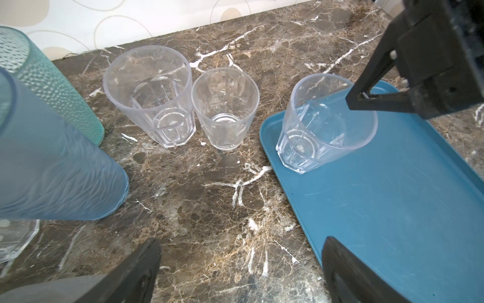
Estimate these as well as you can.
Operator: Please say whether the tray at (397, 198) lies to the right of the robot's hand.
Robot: Yes.
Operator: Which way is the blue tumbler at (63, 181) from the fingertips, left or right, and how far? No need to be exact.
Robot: 0.13 meters to the left.
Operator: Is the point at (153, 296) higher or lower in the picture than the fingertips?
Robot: Lower.
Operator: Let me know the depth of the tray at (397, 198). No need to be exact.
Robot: 0.23 meters.
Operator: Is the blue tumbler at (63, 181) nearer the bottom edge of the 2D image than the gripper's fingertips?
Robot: No.
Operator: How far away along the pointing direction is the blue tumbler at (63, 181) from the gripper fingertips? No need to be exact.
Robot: 0.04 meters.
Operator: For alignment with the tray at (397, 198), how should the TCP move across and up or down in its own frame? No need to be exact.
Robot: 0.21 meters to the right, 0.07 meters down.
